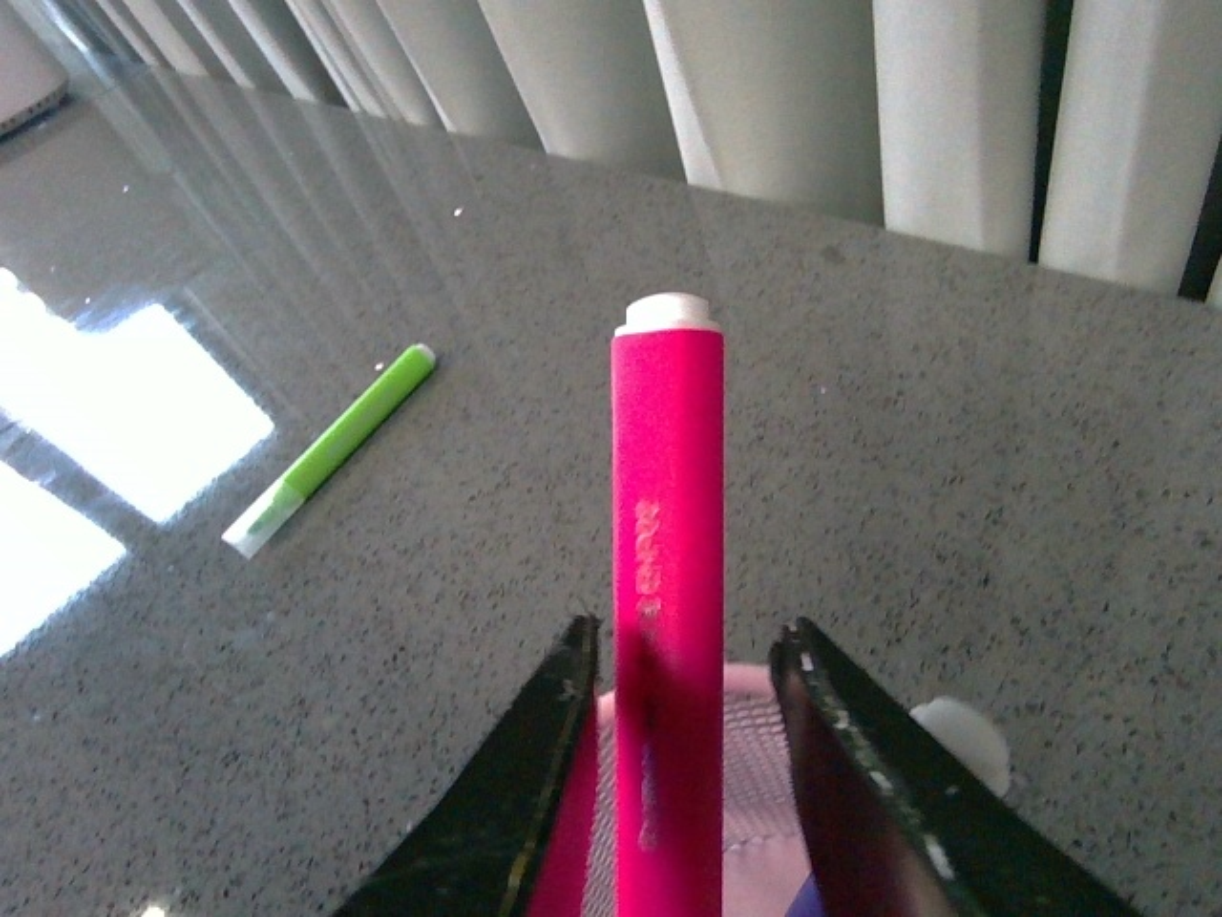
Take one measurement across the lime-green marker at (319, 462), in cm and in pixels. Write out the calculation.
True size ≈ 12.8 cm
Opposite edges: (236, 546), (430, 351)
Size in pixels = √((430 − 236)² + (546 − 351)²) = 275 px
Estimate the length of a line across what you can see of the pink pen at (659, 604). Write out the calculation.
True size ≈ 1.4 cm
Opposite edges: (615, 604), (722, 604)
Size in pixels = 722 − 615 = 107 px
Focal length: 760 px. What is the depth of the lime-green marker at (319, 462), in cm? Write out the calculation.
Depth = focal length × true size ÷ size in pixels = 760 × 12.8 ÷ 275 = 35.4 cm
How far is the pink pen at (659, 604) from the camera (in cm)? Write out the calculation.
Depth = focal length × true size ÷ size in pixels = 760 × 1.4 ÷ 107 = 9.9 cm
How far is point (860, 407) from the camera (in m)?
0.29
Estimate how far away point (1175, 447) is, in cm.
23.7
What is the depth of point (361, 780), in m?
0.25
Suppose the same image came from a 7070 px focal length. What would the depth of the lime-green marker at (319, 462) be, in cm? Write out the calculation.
Depth = focal length × true size ÷ size in pixels = 7070 × 12.8 ÷ 275 = 329.1 cm
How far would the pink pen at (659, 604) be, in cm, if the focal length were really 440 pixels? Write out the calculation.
Depth = focal length × true size ÷ size in pixels = 440 × 1.4 ÷ 107 = 5.8 cm
